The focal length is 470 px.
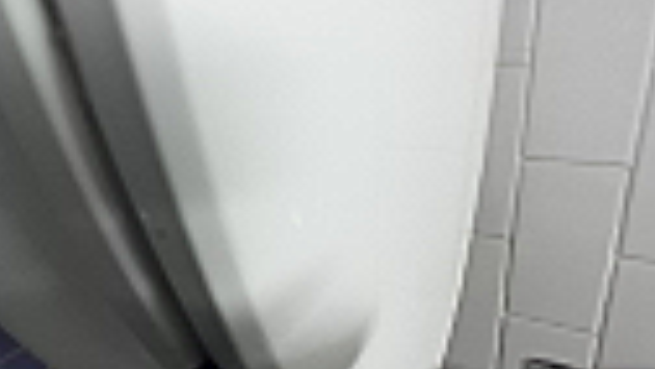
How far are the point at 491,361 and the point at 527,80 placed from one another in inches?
11.15

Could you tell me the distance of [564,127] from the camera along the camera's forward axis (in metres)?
0.417

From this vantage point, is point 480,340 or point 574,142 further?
point 480,340

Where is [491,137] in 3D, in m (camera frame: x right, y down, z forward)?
(0.149, -0.043, 0.444)

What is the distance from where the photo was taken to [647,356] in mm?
432

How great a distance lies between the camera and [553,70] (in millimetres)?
410

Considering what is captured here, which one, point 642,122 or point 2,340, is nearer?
point 642,122

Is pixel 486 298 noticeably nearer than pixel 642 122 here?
No

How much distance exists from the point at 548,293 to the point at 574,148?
0.139 m

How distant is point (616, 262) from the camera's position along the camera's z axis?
0.427 metres

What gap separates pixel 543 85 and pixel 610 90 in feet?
0.160

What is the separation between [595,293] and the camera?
43.9cm

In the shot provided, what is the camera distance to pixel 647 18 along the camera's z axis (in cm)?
37.6

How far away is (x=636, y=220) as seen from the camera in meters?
0.411

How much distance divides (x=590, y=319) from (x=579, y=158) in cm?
15.1

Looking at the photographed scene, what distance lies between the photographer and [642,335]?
431 mm

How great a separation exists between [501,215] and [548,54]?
14.8 cm

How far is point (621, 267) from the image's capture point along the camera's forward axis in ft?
1.393

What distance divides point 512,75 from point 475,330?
0.841ft

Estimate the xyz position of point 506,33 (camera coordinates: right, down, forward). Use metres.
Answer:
(0.153, -0.130, 0.418)

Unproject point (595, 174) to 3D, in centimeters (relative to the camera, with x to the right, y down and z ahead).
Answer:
(22.5, -0.9, 41.6)
